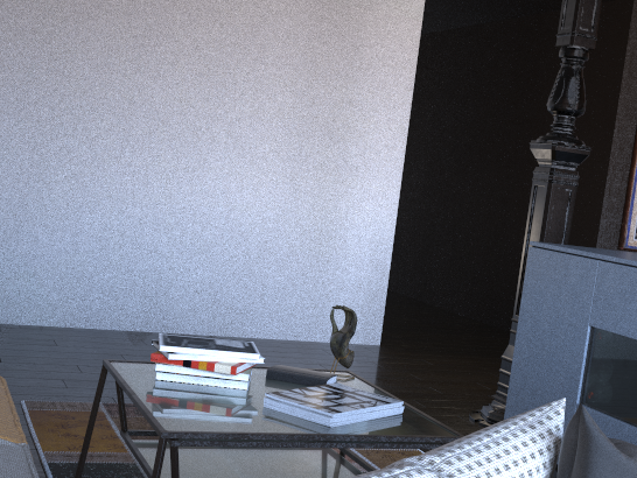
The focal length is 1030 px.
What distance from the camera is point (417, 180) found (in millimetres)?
9544

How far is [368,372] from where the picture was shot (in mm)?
5444

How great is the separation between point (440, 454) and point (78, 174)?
480cm

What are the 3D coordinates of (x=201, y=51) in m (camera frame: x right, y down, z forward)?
(-0.64, -1.03, 5.84)

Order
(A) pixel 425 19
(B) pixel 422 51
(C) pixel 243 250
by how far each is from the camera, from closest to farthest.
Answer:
(C) pixel 243 250, (A) pixel 425 19, (B) pixel 422 51

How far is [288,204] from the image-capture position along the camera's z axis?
611 cm

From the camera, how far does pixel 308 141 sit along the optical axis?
20.1 feet

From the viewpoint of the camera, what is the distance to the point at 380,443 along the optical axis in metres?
2.44

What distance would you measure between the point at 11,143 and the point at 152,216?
32.6 inches

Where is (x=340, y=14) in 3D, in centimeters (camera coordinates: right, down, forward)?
(13, -130, 610)

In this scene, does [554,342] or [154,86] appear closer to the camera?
[554,342]

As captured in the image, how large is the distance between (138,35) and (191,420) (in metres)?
3.73

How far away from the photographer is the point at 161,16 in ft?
18.8

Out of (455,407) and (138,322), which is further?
(138,322)

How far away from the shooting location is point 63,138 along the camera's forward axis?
5.63 meters

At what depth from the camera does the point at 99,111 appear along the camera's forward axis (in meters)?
5.68

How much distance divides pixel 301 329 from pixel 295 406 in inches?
145

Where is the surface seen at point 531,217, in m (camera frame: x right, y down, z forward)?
(0.95, -0.10, 4.58)

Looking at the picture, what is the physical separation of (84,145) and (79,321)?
960mm

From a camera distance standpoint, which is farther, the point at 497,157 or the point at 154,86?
the point at 497,157

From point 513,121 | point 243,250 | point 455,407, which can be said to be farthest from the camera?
point 513,121

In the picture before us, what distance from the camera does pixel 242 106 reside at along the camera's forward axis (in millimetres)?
5954

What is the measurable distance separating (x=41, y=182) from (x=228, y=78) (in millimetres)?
1175
